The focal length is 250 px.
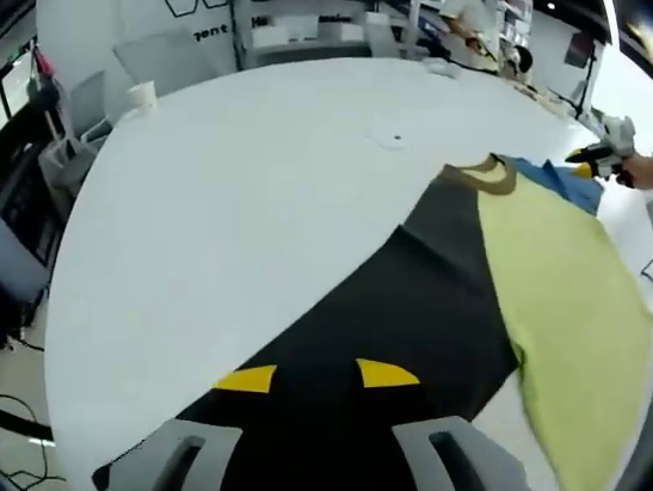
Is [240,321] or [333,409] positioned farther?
[240,321]

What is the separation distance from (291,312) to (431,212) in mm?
151

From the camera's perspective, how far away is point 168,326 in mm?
150

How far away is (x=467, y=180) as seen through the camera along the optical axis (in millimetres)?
248

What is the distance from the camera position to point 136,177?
10.51 inches

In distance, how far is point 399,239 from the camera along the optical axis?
19.6 centimetres

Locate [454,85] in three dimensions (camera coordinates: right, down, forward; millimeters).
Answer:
(403, -499, 603)

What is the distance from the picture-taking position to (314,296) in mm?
171

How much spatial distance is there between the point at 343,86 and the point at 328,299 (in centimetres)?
48.4

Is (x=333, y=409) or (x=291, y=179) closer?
(x=333, y=409)

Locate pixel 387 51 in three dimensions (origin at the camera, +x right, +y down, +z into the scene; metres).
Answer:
(0.489, -1.513, 1.519)

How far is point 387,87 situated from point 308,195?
1.392 ft

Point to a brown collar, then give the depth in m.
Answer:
(484, 177), 0.259 m

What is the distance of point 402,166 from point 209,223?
21.4cm

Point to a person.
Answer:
(469, 10)

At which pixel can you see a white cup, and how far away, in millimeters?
[142, 96], 397 millimeters

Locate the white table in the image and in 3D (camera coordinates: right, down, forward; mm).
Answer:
[242, 201], at (-79, -42, 230)

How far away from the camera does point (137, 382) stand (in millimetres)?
121

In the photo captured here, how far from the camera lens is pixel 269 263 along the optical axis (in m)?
0.187

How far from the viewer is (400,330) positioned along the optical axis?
15.2 centimetres
